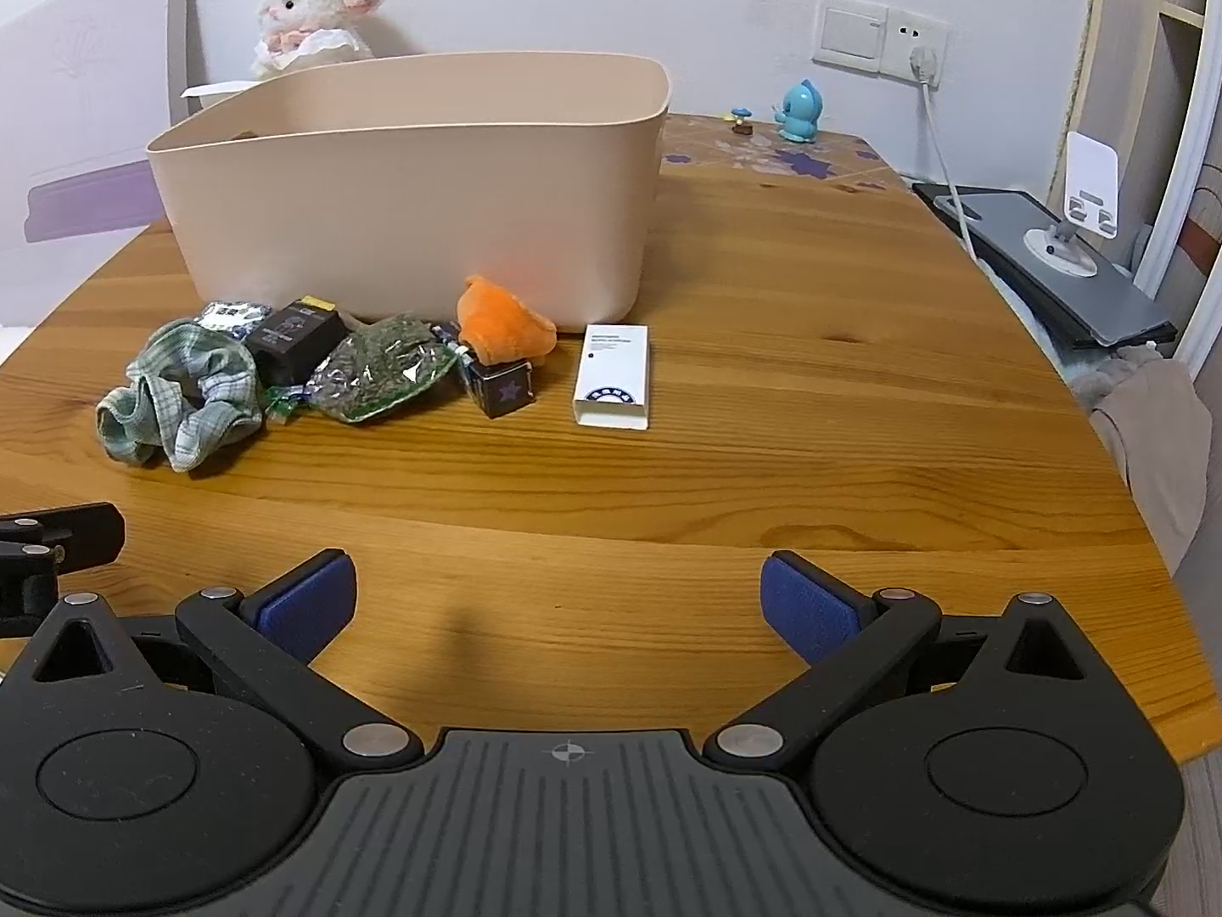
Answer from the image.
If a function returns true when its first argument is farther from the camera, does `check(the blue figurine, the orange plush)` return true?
yes
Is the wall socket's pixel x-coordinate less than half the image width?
no
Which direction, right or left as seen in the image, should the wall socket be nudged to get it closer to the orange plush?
left
